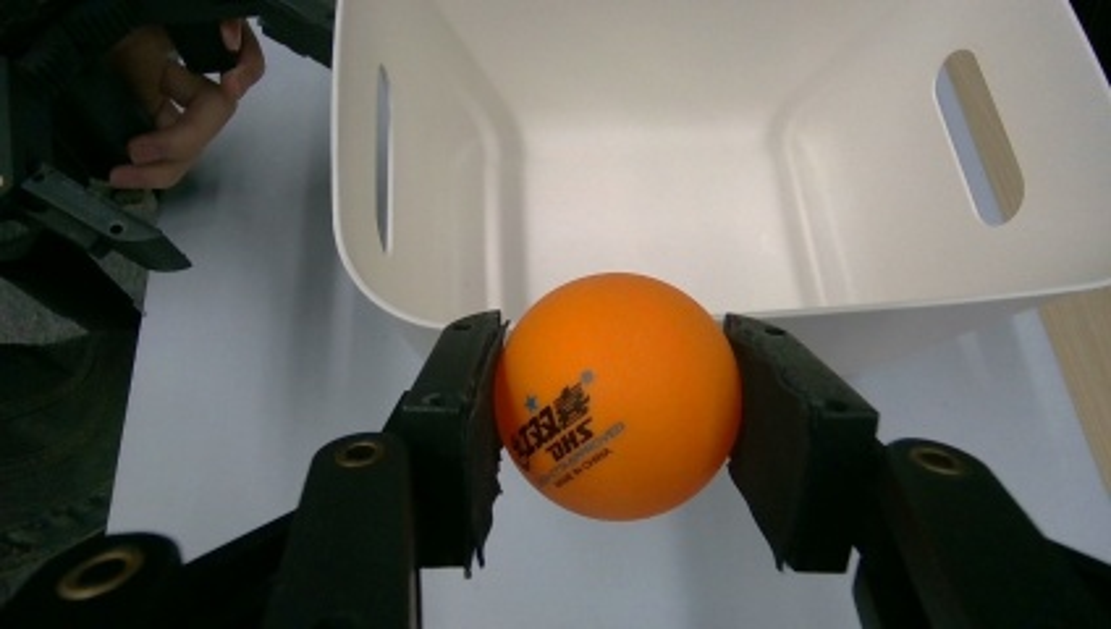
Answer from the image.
The camera sees the orange ball at a depth of 8 centimeters.
The physical width of the orange ball comes out to 4 centimeters.
